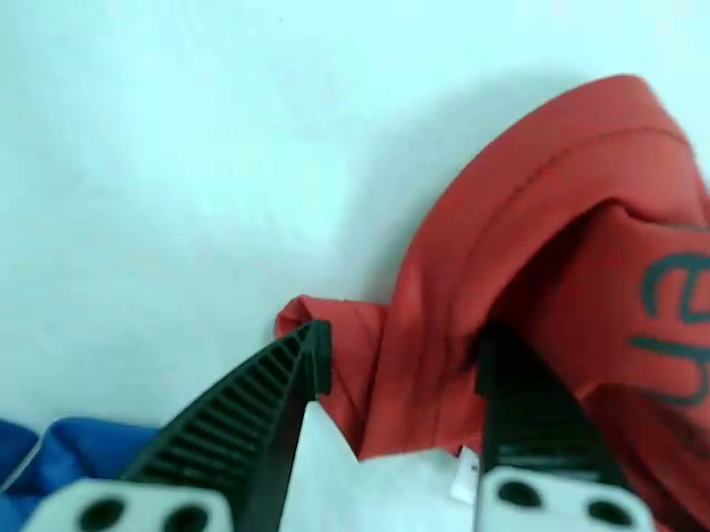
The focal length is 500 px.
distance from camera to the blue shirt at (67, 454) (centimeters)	15.5
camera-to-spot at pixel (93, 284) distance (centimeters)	15.3
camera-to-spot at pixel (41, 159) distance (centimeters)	14.6
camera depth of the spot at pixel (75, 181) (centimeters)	14.6
